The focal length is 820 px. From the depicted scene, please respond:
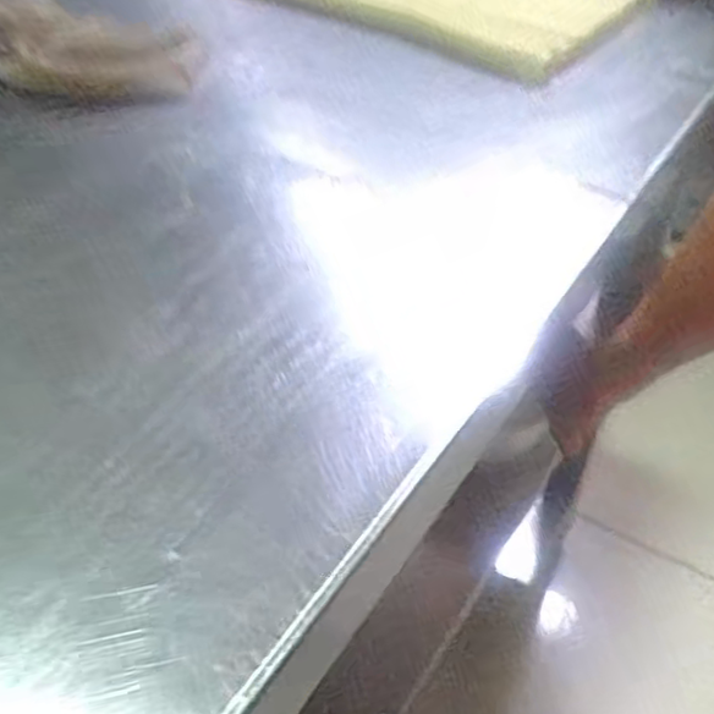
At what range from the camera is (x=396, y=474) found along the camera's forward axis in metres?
0.356

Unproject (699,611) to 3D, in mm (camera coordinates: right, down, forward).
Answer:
(566, 421, 1301)

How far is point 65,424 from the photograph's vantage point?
0.337 m

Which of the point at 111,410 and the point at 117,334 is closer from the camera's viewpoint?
the point at 111,410

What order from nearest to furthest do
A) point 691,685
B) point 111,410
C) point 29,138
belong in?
point 111,410 → point 29,138 → point 691,685

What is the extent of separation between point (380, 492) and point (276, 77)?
1.264 ft

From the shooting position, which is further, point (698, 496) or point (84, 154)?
point (698, 496)

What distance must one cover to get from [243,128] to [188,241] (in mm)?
133

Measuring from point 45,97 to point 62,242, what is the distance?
166 mm

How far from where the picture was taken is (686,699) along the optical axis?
1231 millimetres

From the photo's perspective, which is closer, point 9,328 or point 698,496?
point 9,328

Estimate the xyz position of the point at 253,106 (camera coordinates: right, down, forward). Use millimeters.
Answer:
(-71, -174, 577)

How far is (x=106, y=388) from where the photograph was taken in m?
0.350

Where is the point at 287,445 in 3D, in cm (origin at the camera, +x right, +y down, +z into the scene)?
(-2.8, 3.7, 34.3)

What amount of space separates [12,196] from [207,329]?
0.166 m

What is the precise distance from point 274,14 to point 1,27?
239 mm

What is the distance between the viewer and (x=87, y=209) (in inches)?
18.13

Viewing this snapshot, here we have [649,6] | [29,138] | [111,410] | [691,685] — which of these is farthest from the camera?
[691,685]

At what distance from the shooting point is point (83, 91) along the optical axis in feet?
1.848

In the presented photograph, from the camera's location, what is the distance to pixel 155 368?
0.361 m

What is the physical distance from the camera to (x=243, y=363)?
0.363m

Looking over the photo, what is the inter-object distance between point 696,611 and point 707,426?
37.8 cm

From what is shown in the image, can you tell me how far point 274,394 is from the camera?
1.137 feet
